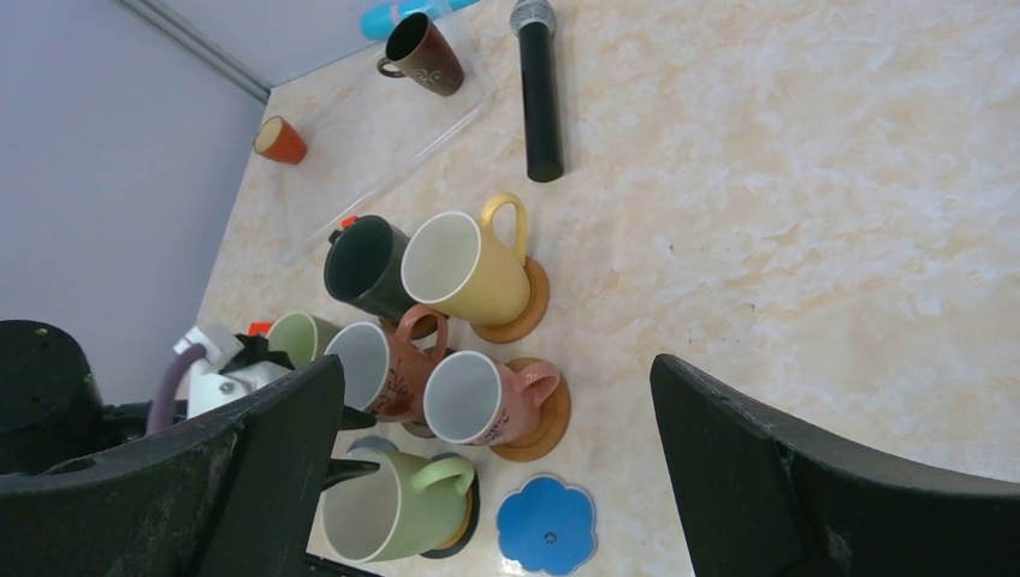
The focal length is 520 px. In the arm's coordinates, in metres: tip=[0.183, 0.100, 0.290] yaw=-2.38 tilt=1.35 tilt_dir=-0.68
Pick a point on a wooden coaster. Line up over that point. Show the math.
Wooden coaster: pixel (497, 333)
Spot straight below the gripper: (704, 469)
Offset right in the picture ~ -0.167 m
Offset up in the picture ~ 0.132 m
Picture right, in the arm's axes = (cos(yaw), sin(yaw)) = (cos(-2.38), sin(-2.38)) = (-0.724, -0.690)
Picture up, in the arm's axes = (-sin(yaw), cos(yaw)) = (0.690, -0.724)
Move = offset right * picture right + offset up * picture up = -0.167 * (-0.724, -0.690) + 0.132 * (0.690, -0.724) = (0.212, 0.020) m
Target = tip + move = (0.183, 0.100) + (0.212, 0.020) = (0.395, 0.120) m
Length of the move = sqrt(0.212**2 + 0.020**2) = 0.213 m
Lined up already (within 0.02 m)? 0.213 >= 0.02, so no
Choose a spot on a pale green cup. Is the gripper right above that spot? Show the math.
Pale green cup: pixel (395, 511)
Spot straight below the gripper: (704, 469)
Offset right in the picture ~ -0.219 m
Offset up in the picture ~ -0.025 m
Picture right, in the arm's axes = (cos(yaw), sin(yaw)) = (cos(-2.38), sin(-2.38)) = (-0.724, -0.690)
Picture up, in the arm's axes = (-sin(yaw), cos(yaw)) = (0.690, -0.724)
Move = offset right * picture right + offset up * picture up = -0.219 * (-0.724, -0.690) + (-0.025) * (0.690, -0.724) = (0.141, 0.169) m
Target = tip + move = (0.183, 0.100) + (0.141, 0.169) = (0.324, 0.269) m
Length of the move = sqrt(0.141**2 + 0.169**2) = 0.220 m
Lined up (within 0.02 m)? 0.220 >= 0.02, so no
